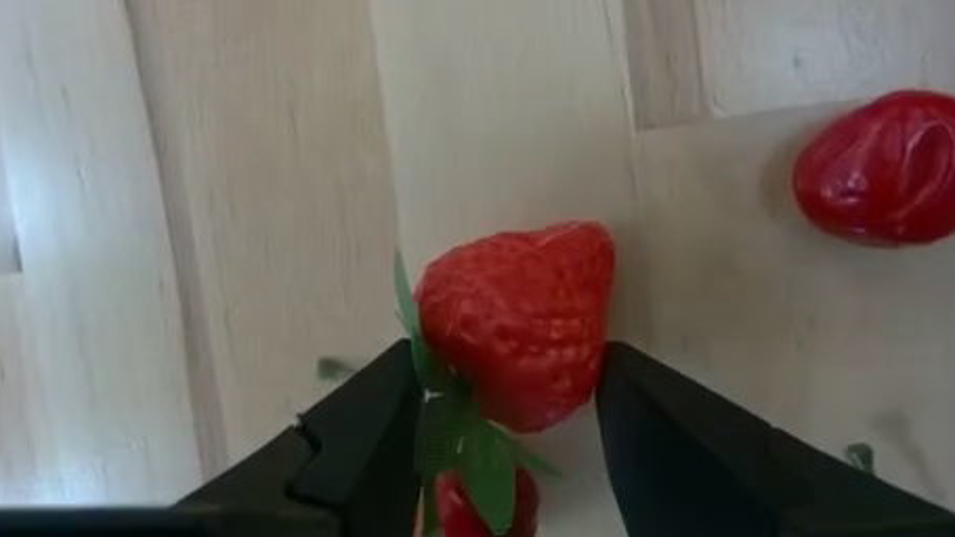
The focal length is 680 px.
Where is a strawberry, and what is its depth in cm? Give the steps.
Position in the image: (513, 296)
Endpoints: (508, 234), (539, 429)
Apparent size = √((539 - 508)² + (429 - 234)²) = 197 px
Physical size ≈ 2.9 cm
Depth = focal length · physical size / apparent size = 680 · 2.9 / 197 = 10.0 cm
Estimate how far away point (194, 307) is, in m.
0.139
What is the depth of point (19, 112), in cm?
14.4
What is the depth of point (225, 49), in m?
0.131
